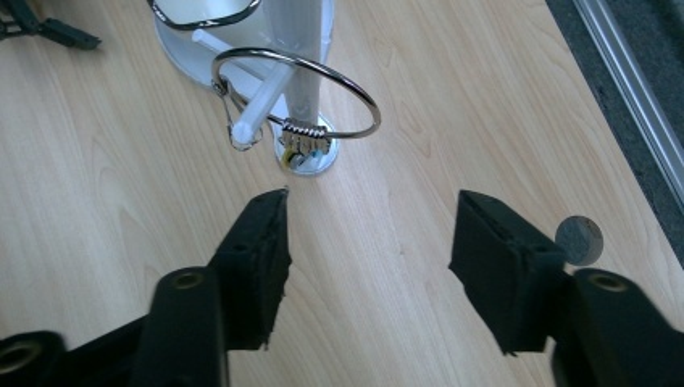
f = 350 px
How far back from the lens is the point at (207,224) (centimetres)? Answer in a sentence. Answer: The point at (207,224) lies at roughly 31.5 cm from the camera.
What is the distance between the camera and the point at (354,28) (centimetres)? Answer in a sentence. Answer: In this image, the depth of the point at (354,28) is roughly 34.7 cm.
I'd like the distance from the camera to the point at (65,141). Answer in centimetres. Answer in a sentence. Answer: From where the picture was taken, the point at (65,141) is about 31.2 cm away.
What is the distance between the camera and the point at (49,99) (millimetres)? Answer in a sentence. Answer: The range from the camera to the point at (49,99) is 315 mm.
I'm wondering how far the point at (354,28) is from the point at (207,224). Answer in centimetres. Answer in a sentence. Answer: Between the point at (207,224) and the point at (354,28), the distance is 23.6 cm.
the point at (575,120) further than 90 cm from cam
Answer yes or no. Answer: No
